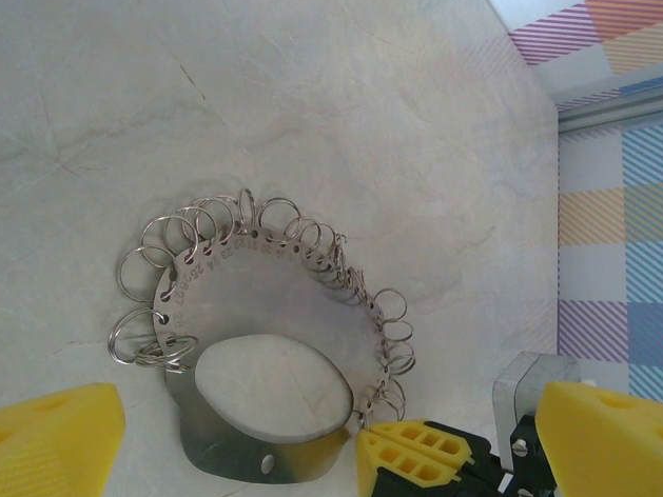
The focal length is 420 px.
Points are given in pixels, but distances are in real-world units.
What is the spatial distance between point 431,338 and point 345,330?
0.107 meters

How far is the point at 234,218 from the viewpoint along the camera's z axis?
7.79 inches

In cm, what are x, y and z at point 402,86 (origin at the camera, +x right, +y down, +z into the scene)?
(5.4, -12.3, 31.5)

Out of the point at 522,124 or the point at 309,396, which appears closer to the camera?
the point at 309,396

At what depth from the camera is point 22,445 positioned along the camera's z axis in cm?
6.5

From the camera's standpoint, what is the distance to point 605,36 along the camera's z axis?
19.81 inches

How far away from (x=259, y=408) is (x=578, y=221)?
0.642 m

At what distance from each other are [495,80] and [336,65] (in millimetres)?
279

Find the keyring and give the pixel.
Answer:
(258, 300)

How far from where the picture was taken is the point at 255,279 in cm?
20.5

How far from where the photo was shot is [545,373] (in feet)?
0.546

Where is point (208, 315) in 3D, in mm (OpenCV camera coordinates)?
(-55, 30, 185)

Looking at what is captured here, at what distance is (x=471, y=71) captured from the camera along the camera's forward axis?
1.353 feet

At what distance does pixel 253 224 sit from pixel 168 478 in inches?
4.58

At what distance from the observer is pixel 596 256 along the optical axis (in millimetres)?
638

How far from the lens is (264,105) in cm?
21.4

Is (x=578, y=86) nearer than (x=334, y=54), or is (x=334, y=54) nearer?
(x=334, y=54)

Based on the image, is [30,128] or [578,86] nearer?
[30,128]
